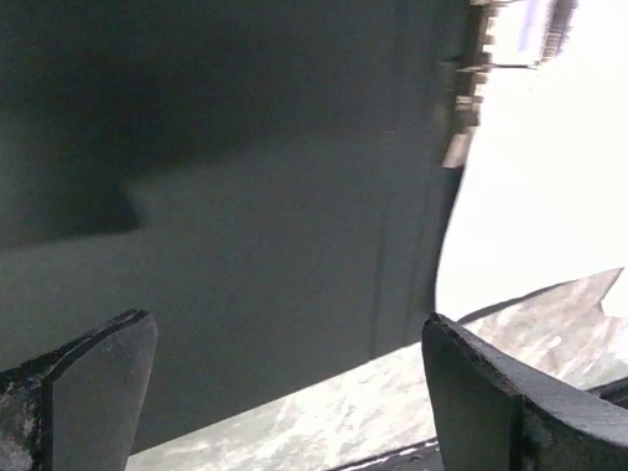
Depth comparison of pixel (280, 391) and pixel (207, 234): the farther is pixel (280, 391).
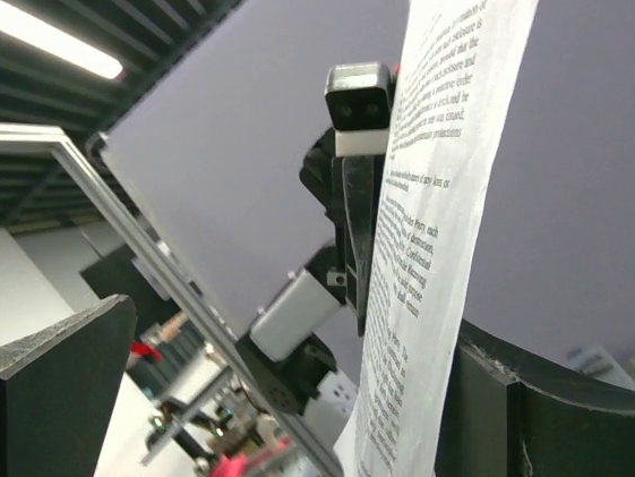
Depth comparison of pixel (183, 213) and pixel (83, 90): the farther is pixel (83, 90).
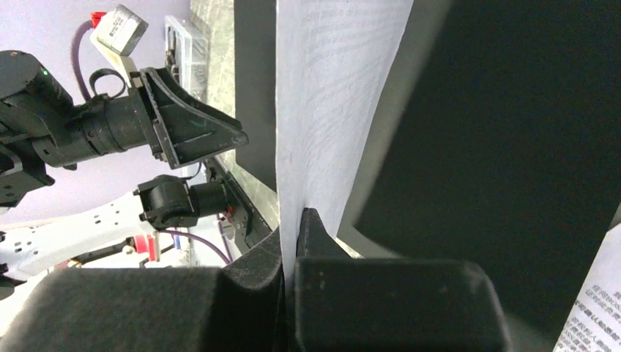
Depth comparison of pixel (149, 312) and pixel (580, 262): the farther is pixel (580, 262).
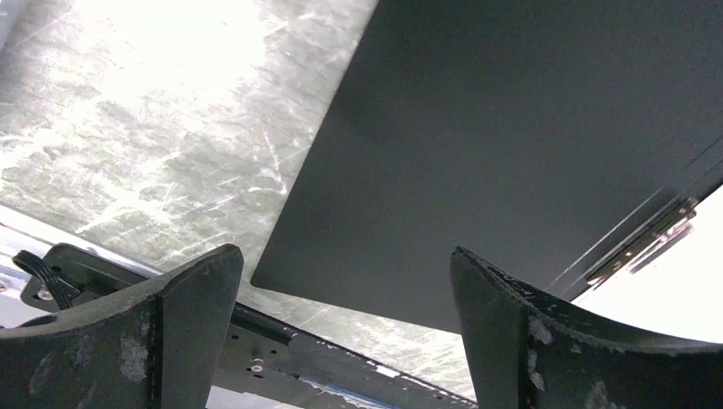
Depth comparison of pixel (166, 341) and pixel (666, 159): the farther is pixel (666, 159).
